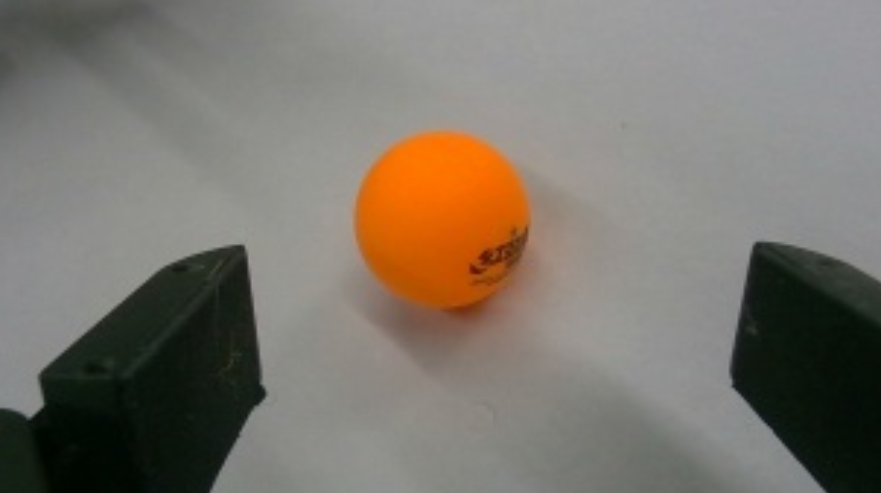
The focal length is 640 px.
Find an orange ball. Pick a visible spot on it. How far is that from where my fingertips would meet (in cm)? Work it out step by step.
Where the fingertips would meet: at (501, 331), depth ≈ 11.2 cm
Orange ball: at (441, 214), depth ≈ 12.7 cm
Ahead = object depth - fingertip depth = 12.7 - 11.2 = 1.5 cm
Right of the fingertips ≈ -1.1 cm
Down from the fingertips ≈ -2.2 cm
Distance = √(ahead² + right² + down²) = √(1.5² + (-1.1)² + (-2.2)²) = 2.9 cm
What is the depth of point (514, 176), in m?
0.136
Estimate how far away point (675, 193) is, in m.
0.157
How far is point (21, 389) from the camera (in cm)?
17.4
